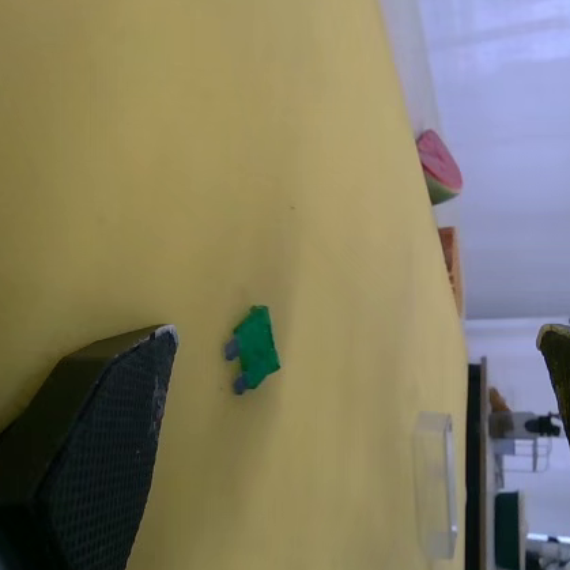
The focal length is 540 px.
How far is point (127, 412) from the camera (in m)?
0.075
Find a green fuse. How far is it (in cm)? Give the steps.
Position in the image: (250, 343)
Opposite edges: (243, 319), (258, 386)
Size in pixels = sqrt((258 - 243)**2 + (386 - 319)**2) = 69 px
Real size ~ 1.8 cm
Distance from the camera = focal length * real size / size in pixels = 540 * 1.8 / 69 = 14.1 cm
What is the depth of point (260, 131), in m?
0.151
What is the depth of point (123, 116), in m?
0.096
